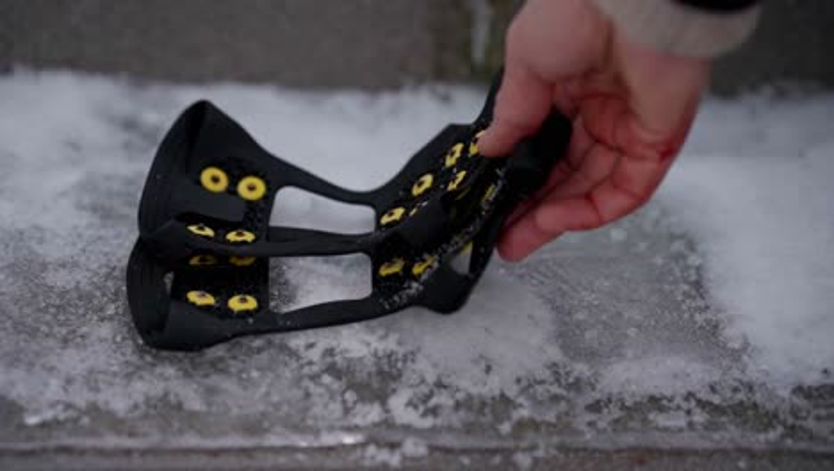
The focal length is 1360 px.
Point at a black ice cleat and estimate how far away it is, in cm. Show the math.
Pixel: (237, 234)
Opposite edges: (130, 259), (544, 181)
Span in the image = √((544 - 130)² + (259 - 181)²) = 421 px
Real span ≈ 19.0 cm
Distance = focal length · real span / span in the image = 1360 · 19.0 / 421 = 61.4 cm
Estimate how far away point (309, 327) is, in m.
0.600
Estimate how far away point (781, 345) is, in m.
0.620
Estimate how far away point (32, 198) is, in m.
0.658
